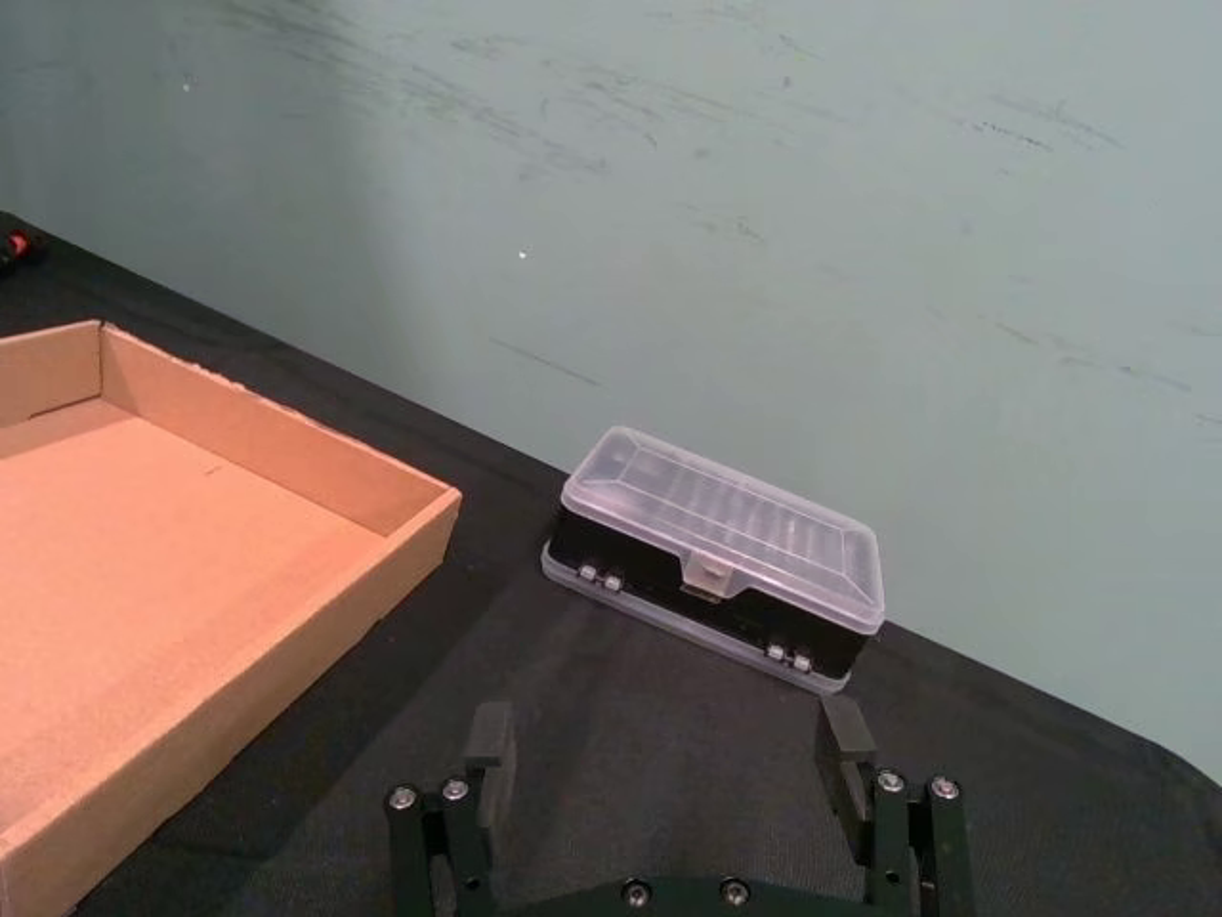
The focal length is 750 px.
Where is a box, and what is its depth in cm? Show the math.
Pixel: (684, 543)
Endpoints: (561, 493), (879, 624)
Size in the image = √((879 − 561)² + (624 − 493)²) = 344 px
Real size ≈ 15.0 cm
Depth = focal length × real size ÷ size in the image = 750 × 15.0 ÷ 344 = 32.7 cm
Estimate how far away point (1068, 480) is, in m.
0.607
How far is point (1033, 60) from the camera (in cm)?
52.2
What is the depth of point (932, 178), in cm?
56.8
